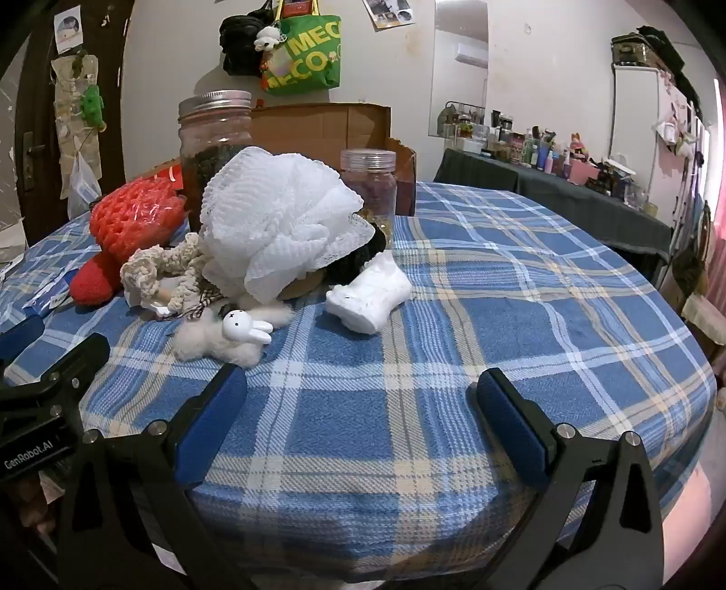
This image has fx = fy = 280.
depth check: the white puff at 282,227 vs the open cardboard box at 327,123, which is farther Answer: The open cardboard box is further.
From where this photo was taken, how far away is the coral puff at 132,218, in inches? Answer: Looks like 5.2 in.
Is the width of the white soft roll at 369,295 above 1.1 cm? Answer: yep
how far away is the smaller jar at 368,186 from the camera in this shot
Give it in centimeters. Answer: The depth is 18.4 cm.
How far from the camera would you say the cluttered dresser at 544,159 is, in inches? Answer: It's 41.3 in away.
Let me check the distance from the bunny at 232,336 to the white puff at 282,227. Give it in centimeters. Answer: roughly 5.1 cm
